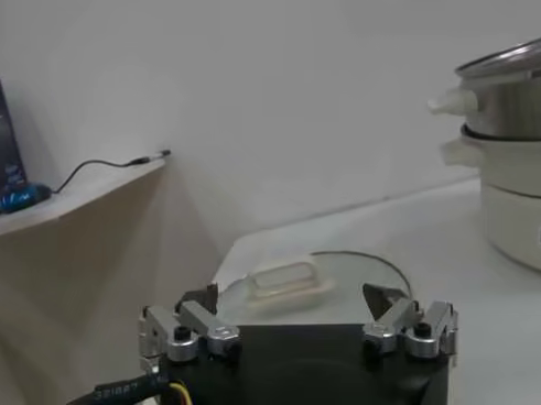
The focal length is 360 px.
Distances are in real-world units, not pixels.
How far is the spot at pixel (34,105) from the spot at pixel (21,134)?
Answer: Approx. 8.0 cm.
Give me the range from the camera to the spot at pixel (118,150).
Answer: Approx. 77.5 cm.
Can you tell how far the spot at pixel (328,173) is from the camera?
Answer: Approx. 72.1 cm.
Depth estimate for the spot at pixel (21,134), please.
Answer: Approx. 80.3 cm.
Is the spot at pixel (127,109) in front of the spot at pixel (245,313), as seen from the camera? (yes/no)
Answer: No.
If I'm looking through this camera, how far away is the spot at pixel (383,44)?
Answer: Approx. 63.5 cm.
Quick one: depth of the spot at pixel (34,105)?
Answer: Approx. 77.6 cm.
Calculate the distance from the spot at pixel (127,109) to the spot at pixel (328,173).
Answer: Approx. 43.2 cm.
